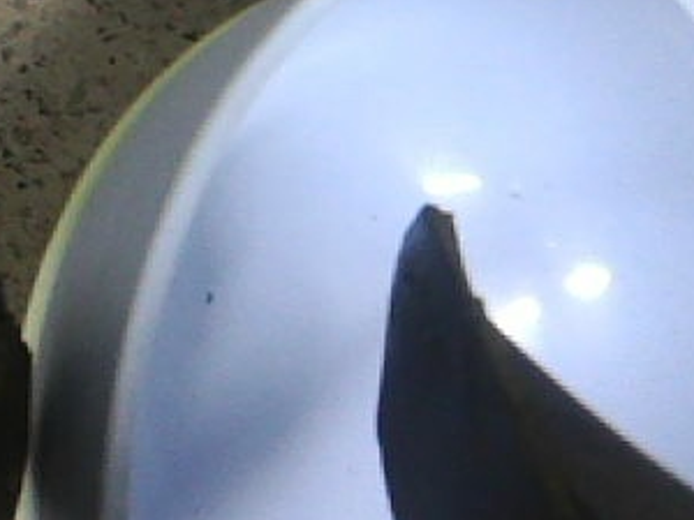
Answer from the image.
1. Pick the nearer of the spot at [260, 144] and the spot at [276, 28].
the spot at [276, 28]
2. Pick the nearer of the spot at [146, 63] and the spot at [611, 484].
the spot at [611, 484]
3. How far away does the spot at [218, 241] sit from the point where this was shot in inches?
about 7.4 inches
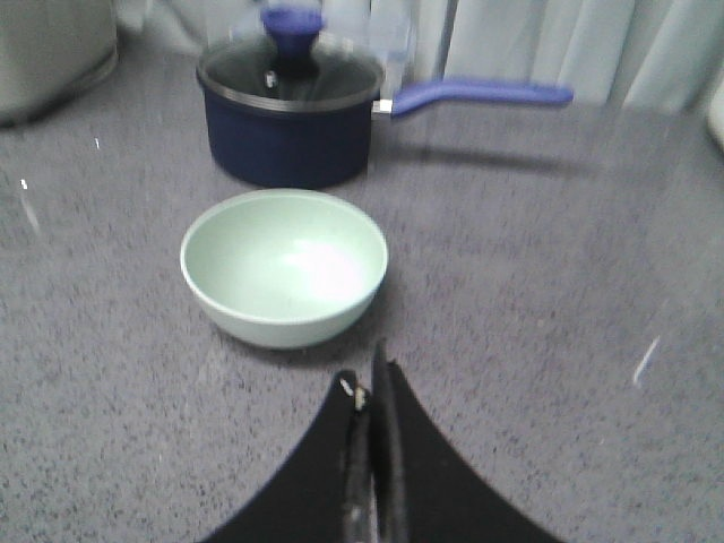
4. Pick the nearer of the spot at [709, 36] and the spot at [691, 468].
the spot at [691, 468]
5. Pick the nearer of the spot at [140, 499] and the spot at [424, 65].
the spot at [140, 499]
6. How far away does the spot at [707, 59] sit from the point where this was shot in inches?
about 26.8 inches
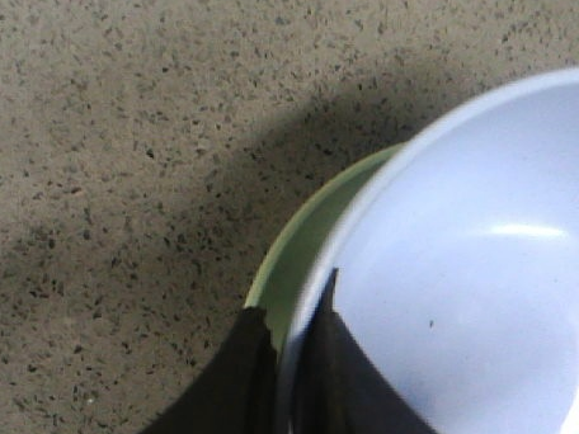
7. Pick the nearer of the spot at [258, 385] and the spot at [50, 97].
the spot at [258, 385]
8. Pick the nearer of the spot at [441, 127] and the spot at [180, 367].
the spot at [441, 127]
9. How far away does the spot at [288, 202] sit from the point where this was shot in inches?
about 8.4 inches
